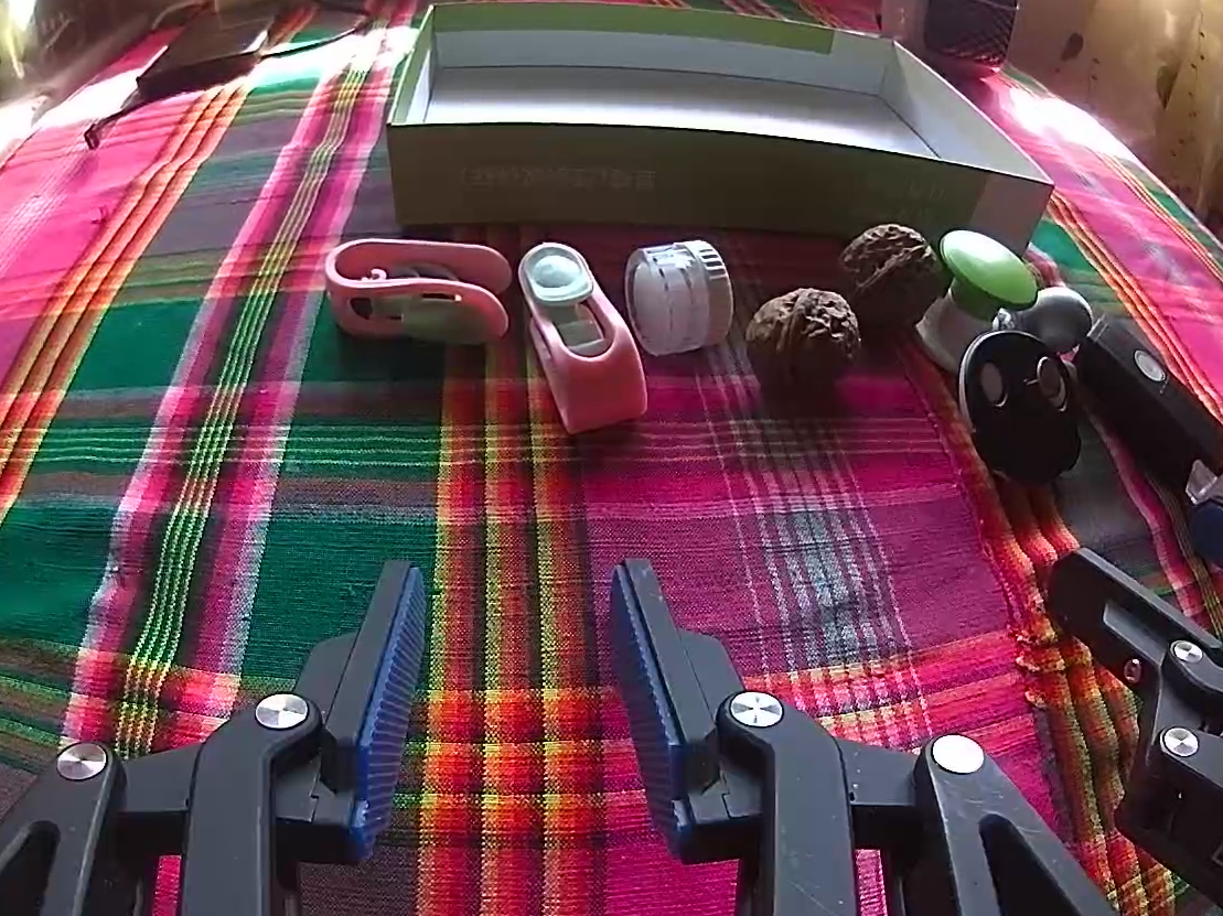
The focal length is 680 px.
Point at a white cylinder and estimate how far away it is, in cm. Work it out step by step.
Position in the image: (678, 298)
Opposite edges: (669, 243), (690, 352)
Span in the image = √((690 − 669)² + (352 − 243)²) = 111 px
Real span ≈ 2.7 cm
Depth = focal length × real span ÷ span in the image = 680 × 2.7 ÷ 111 = 16.5 cm
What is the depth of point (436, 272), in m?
0.176
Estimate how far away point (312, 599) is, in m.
0.128
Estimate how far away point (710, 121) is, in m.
0.265
